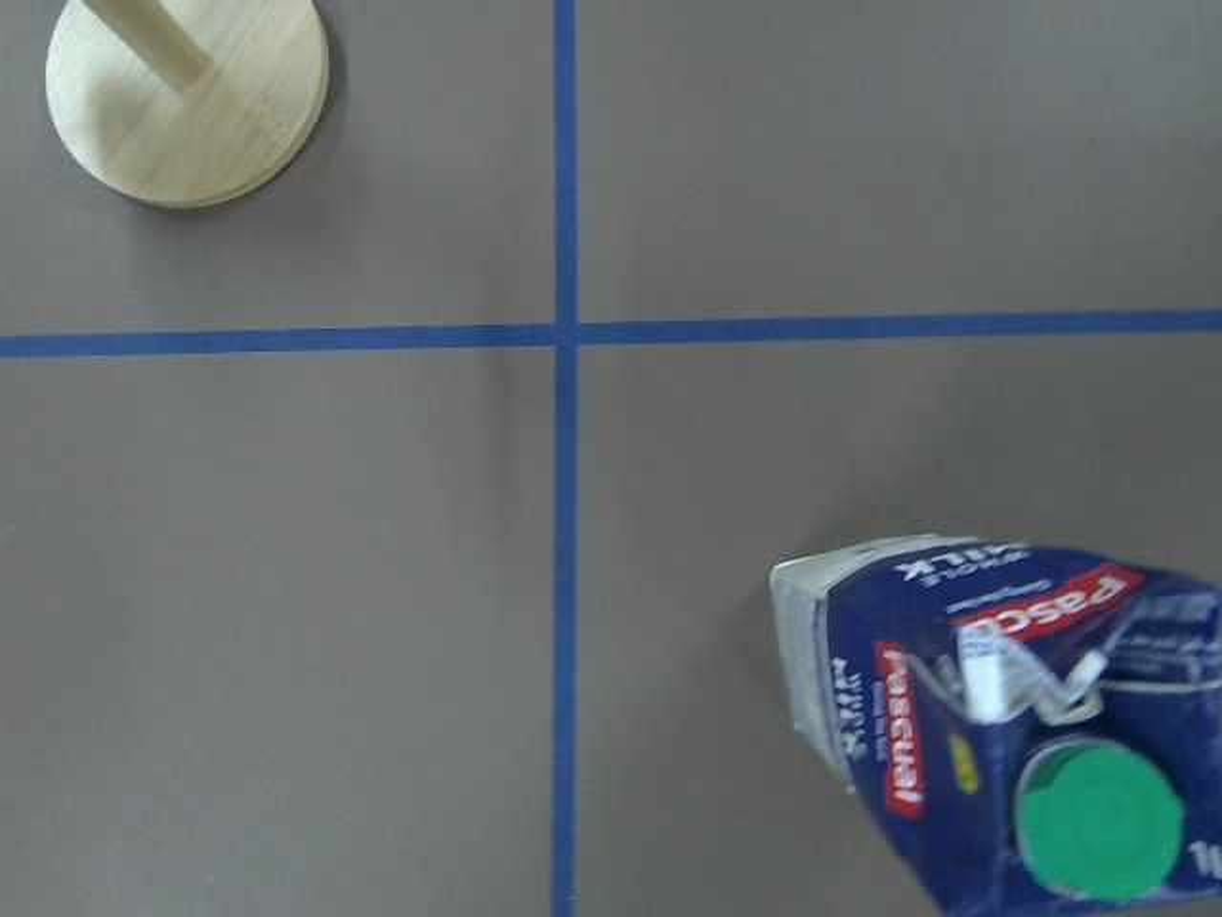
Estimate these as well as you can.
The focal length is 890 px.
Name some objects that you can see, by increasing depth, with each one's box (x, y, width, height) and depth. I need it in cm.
- blue milk carton: [771, 535, 451, 382], 18.9 cm
- wooden paper towel holder: [46, 0, 282, 208], 39.6 cm

